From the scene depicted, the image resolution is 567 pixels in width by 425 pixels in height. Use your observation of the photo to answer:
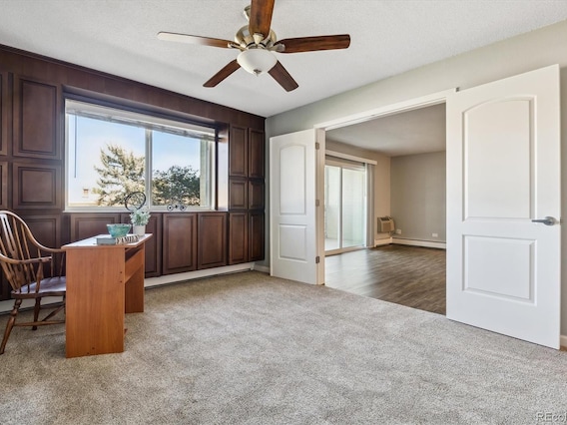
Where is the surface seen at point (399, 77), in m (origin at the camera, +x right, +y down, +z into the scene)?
(1.28, -1.49, 3.18)

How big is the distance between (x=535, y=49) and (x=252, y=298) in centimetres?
348

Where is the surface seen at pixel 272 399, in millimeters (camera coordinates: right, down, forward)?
(-61, 999, 1538)

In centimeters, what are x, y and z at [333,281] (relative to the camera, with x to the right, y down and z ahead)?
(73, 100, 415)

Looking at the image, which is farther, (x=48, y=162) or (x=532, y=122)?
(x=48, y=162)

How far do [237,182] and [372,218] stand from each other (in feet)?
15.3

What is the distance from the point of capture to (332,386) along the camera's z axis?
1.66 meters

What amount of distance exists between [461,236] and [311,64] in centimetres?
224

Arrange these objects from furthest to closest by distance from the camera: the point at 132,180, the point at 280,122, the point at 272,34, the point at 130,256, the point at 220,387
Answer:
the point at 280,122, the point at 132,180, the point at 130,256, the point at 272,34, the point at 220,387

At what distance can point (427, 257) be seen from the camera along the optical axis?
20.3 ft

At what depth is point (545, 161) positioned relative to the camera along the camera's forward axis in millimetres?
2195

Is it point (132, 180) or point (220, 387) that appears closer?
point (220, 387)

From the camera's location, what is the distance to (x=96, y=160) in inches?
139

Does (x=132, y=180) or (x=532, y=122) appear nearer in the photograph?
(x=532, y=122)

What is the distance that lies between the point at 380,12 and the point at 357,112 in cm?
140

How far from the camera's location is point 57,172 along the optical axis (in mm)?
2994

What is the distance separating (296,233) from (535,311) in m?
2.65

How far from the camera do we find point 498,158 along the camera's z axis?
7.98ft

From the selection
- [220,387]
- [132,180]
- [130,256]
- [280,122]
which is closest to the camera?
[220,387]

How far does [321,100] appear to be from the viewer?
157 inches

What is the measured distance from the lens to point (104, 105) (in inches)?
137

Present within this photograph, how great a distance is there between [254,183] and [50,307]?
9.91 feet

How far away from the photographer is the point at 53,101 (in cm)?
297
